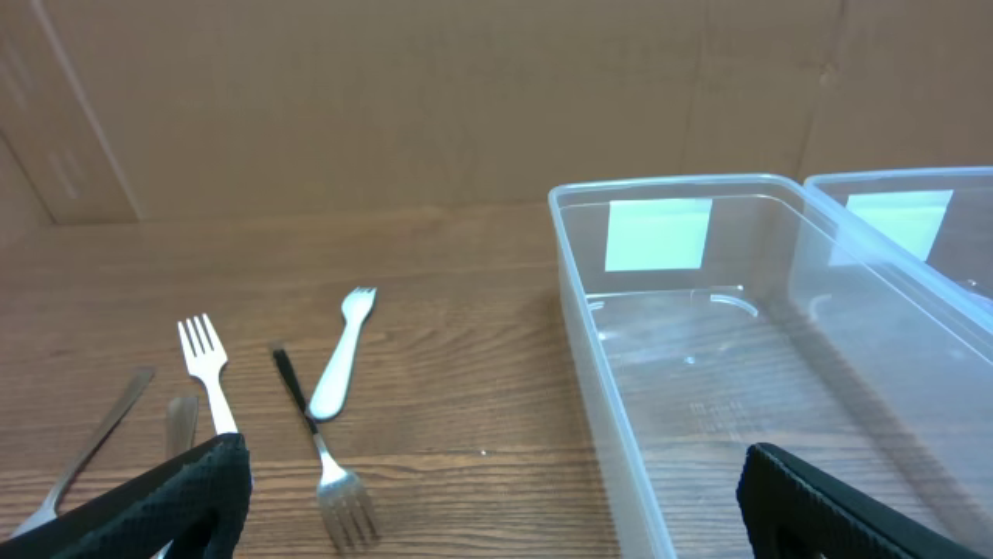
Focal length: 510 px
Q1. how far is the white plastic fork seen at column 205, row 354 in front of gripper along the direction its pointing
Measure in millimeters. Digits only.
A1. 251

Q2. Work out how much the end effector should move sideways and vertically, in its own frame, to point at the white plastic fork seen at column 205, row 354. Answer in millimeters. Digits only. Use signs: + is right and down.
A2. -226, 149

